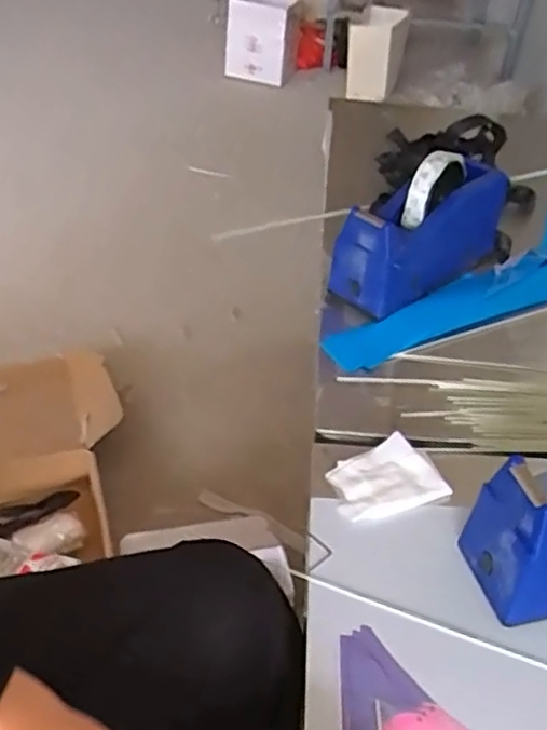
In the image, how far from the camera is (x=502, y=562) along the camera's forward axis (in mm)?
410

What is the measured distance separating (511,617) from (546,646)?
0.031 meters

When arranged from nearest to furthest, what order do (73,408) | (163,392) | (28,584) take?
(28,584) → (73,408) → (163,392)

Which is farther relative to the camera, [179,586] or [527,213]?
[527,213]

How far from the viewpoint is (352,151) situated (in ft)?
4.229

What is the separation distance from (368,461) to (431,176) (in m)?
0.297

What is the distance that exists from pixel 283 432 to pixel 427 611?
2.951ft

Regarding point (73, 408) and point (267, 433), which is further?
point (267, 433)

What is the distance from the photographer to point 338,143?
4.267 ft

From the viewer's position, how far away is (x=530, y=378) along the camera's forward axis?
24.06 inches

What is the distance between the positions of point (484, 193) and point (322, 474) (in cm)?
36.5

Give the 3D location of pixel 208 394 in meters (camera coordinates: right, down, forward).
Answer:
(-0.132, 0.062, 1.439)

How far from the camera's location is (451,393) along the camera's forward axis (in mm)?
593

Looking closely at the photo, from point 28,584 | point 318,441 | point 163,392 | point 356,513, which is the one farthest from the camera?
point 163,392

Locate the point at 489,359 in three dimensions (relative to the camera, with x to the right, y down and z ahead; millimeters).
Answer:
(198, -5, 633)

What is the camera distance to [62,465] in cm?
103.8

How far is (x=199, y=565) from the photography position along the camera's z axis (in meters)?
0.424

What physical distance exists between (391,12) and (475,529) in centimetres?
245.0

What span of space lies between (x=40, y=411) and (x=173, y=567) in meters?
0.811

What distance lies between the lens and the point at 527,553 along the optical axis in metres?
0.386

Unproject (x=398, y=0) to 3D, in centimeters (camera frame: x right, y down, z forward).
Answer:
(43.7, -126.0, 247.7)

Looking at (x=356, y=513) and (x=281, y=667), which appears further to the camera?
(x=356, y=513)

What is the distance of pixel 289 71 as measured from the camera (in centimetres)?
271.2
